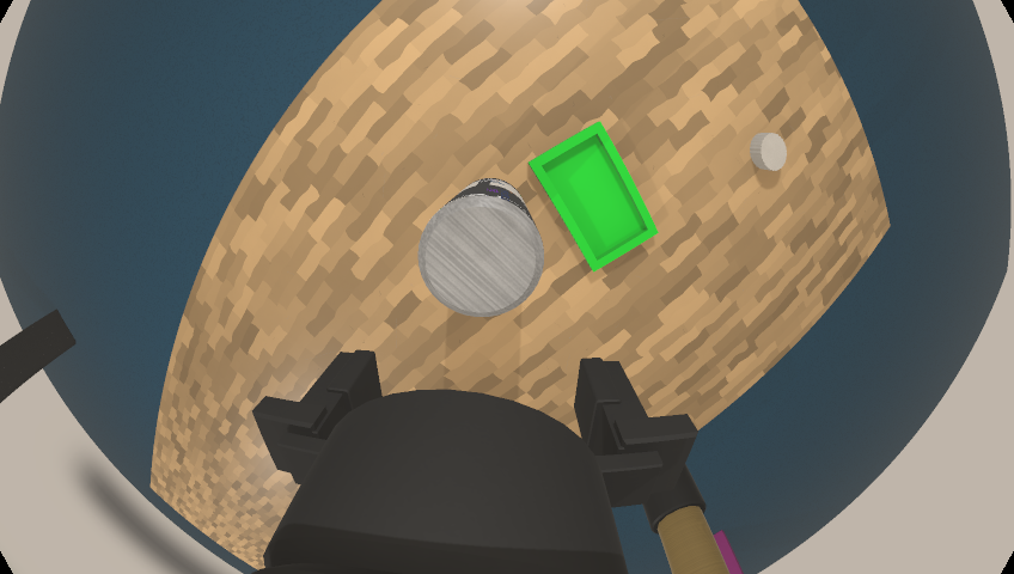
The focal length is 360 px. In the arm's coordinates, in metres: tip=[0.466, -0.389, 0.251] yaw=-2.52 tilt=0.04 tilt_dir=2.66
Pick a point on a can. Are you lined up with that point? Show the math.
Can: pixel (482, 250)
Where the gripper would land: (489, 257)
Gap right in the image ≈ 0.001 m
Gap up in the image ≈ 0.041 m
Image right, in the arm's axes = (cos(yaw), sin(yaw)) = (cos(-2.52), sin(-2.52)) = (-0.813, -0.582)
Image up, in the arm's axes = (-sin(yaw), cos(yaw)) = (0.582, -0.813)
Move = gap right · image right + gap up · image up = 0.001 · (-0.813, -0.582) + 0.041 · (0.582, -0.813) = (0.023, -0.034) m
New position = tip + move = (0.466, -0.389) + (0.023, -0.034) = (0.489, -0.423) m
Distance to move = √(0.023² + (-0.034)²) = 0.041 m
Lined up (within 0.02 m)? 0.041 ≥ 0.02, so no
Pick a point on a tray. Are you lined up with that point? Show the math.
Tray: pixel (594, 195)
Where the gripper would land: (489, 257)
Gap right in the image ≈ 0.080 m
Gap up in the image ≈ 0.052 m
Image right, in the arm's axes = (cos(yaw), sin(yaw)) = (cos(-2.52), sin(-2.52)) = (-0.813, -0.582)
Image up, in the arm's axes = (-sin(yaw), cos(yaw)) = (0.582, -0.813)
Move = gap right · image right + gap up · image up = 0.080 · (-0.813, -0.582) + 0.052 · (0.582, -0.813) = (-0.035, -0.089) m
New position = tip + move = (0.466, -0.389) + (-0.035, -0.089) = (0.431, -0.478) m
Distance to move = √((-0.035)² + (-0.089)²) = 0.096 m
Lined up (within 0.02 m)? 0.096 ≥ 0.02, so no
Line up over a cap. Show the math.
Cap: pixel (768, 151)
Where the gripper would land: (489, 257)
Gap right in the image ≈ 0.235 m
Gap up in the image ≈ 0.111 m
Image right, in the arm's axes = (cos(yaw), sin(yaw)) = (cos(-2.52), sin(-2.52)) = (-0.813, -0.582)
Image up, in the arm's axes = (-sin(yaw), cos(yaw)) = (0.582, -0.813)
Move = gap right · image right + gap up · image up = 0.235 · (-0.813, -0.582) + 0.111 · (0.582, -0.813) = (-0.126, -0.227) m
New position = tip + move = (0.466, -0.389) + (-0.126, -0.227) = (0.340, -0.616) m
Distance to move = √((-0.126)² + (-0.227)²) = 0.260 m
Lined up already (within 0.02 m)? 0.260 ≥ 0.02, so no
